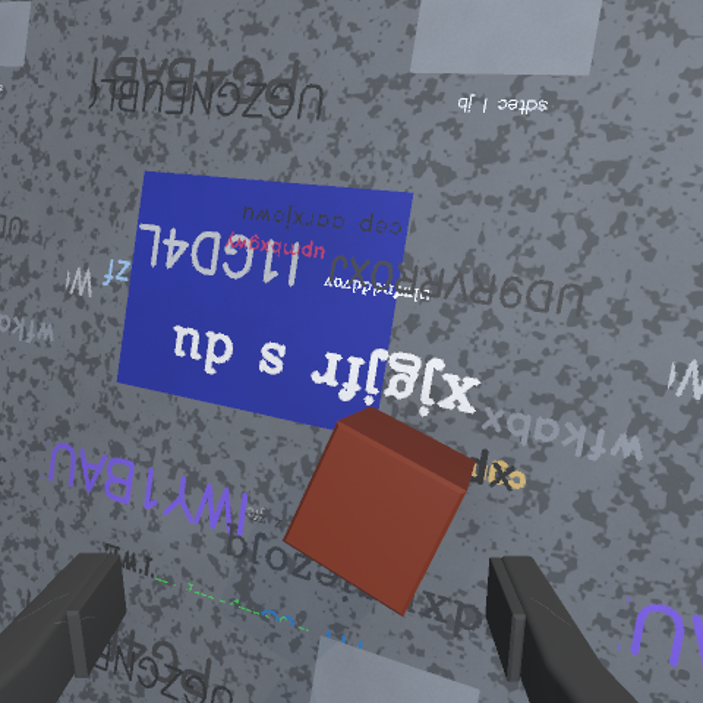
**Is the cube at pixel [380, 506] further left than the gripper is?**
No.

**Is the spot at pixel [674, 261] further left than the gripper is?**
No.

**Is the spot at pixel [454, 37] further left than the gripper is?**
No.

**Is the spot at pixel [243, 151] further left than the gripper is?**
Yes.

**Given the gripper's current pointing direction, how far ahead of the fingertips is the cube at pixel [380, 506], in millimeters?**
33

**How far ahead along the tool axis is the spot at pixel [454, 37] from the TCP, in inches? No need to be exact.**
4

